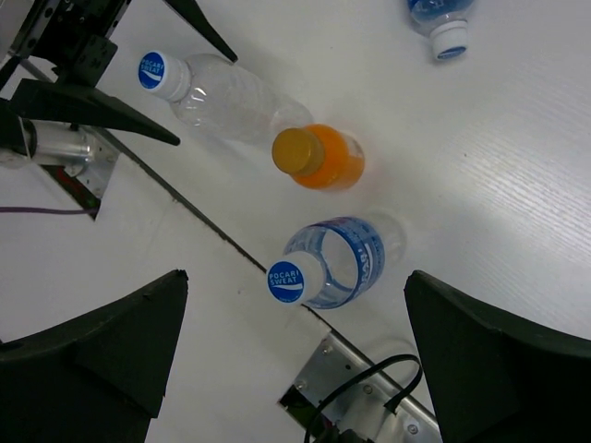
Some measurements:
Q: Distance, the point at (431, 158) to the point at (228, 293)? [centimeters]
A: 30.1 cm
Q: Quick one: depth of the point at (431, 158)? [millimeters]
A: 367 mm
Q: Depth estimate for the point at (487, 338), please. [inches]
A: 3.4 in
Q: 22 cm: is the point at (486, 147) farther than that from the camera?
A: yes
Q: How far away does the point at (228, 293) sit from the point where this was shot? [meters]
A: 0.483 m
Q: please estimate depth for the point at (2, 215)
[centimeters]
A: 70.7 cm
